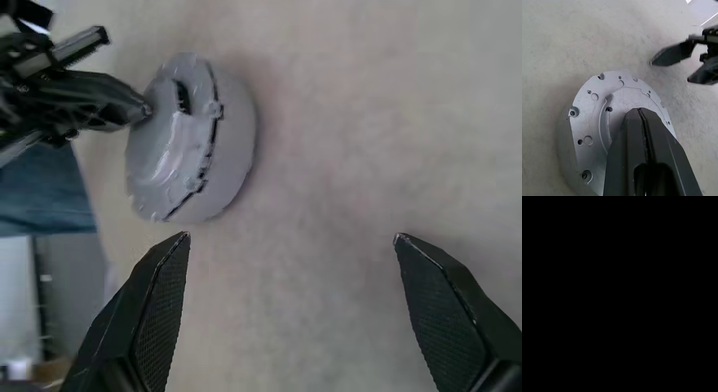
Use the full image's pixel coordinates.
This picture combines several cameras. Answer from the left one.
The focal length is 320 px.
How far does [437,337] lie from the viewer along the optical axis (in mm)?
75

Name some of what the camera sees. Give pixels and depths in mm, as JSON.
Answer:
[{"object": "motor housing", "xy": [231, 159], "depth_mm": 148}]

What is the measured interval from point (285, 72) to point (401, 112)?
0.064 meters

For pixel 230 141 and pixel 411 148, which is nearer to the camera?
pixel 411 148

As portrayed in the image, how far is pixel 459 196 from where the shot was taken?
0.095 m

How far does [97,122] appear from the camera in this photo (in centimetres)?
17.5

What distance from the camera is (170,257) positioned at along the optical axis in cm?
8.4

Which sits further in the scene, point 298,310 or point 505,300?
point 298,310

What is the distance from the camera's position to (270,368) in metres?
0.137

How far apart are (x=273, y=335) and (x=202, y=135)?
0.092m

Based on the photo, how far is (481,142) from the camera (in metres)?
0.092

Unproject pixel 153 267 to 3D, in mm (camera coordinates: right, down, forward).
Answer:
(-25, 18, 78)

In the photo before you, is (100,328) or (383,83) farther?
(383,83)

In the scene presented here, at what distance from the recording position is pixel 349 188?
0.395 ft

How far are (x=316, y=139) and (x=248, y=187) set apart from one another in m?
0.042

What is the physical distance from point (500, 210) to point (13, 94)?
0.718 feet

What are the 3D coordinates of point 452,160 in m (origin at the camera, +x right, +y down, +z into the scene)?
(0.060, -0.010, 0.097)

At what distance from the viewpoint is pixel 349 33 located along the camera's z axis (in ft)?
0.428
